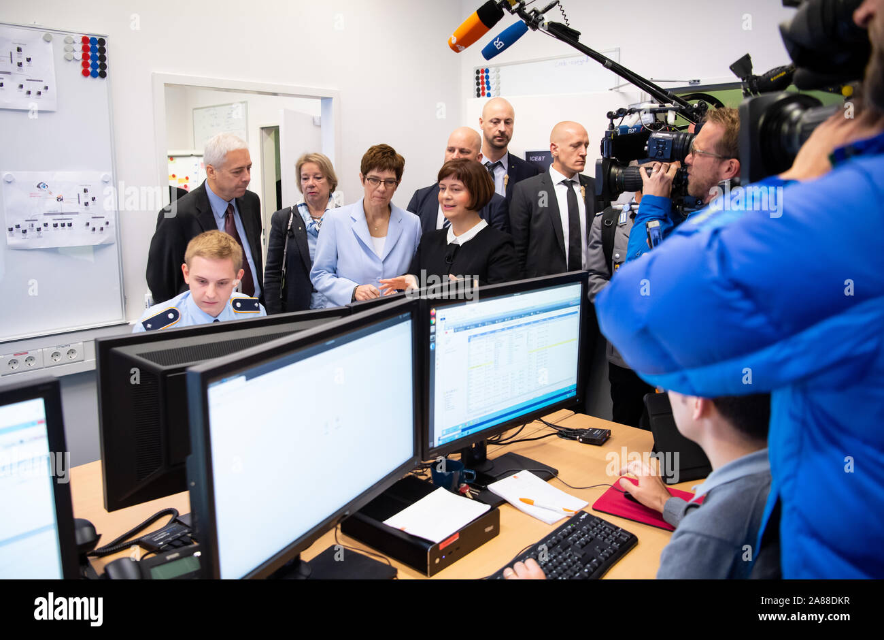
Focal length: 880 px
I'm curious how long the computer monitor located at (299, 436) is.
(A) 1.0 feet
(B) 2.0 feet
(B) 2.0 feet
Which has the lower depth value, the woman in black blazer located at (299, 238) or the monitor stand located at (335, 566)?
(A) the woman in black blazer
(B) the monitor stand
(B) the monitor stand
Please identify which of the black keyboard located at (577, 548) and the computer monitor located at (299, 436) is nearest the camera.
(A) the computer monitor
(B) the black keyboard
(A) the computer monitor
